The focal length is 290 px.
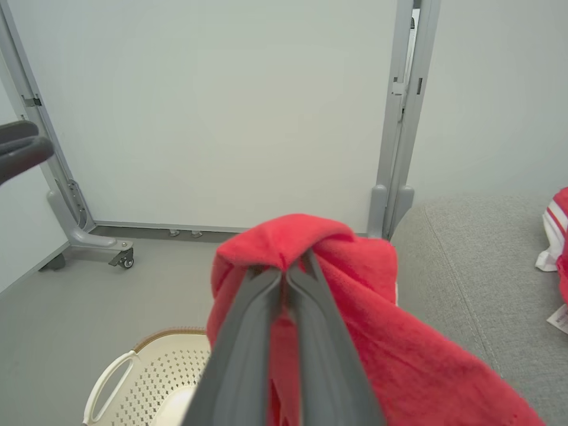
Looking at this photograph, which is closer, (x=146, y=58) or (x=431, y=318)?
(x=431, y=318)

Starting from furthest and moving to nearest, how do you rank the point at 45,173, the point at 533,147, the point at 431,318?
1. the point at 45,173
2. the point at 533,147
3. the point at 431,318

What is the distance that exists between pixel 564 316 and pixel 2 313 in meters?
1.149

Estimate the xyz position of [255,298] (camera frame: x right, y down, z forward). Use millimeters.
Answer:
(-8, 23, 77)

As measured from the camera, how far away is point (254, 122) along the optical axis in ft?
2.462

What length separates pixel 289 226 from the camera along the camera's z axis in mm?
103

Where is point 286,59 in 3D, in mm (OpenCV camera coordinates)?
(4, -356, 670)

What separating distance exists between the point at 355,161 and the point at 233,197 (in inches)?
14.40

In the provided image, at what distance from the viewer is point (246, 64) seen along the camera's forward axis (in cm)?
68.6

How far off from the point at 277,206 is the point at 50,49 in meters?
0.741

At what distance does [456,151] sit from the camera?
71.3 cm

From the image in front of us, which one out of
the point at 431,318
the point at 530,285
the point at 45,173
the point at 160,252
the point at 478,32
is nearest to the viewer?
the point at 530,285

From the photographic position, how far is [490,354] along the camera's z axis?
26.2cm

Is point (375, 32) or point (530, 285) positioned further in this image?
point (375, 32)

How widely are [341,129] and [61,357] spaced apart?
0.853 meters

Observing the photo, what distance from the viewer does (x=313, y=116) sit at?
0.724 m

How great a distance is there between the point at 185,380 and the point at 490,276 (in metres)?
0.535

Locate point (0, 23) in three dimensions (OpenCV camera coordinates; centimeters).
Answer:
(-72.5, -48.5, 67.1)

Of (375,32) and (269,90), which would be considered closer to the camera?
(375,32)

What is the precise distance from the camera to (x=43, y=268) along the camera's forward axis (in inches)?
35.23

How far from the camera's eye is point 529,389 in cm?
22.6

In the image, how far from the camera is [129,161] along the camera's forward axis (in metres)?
0.855

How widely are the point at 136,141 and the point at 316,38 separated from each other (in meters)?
0.560
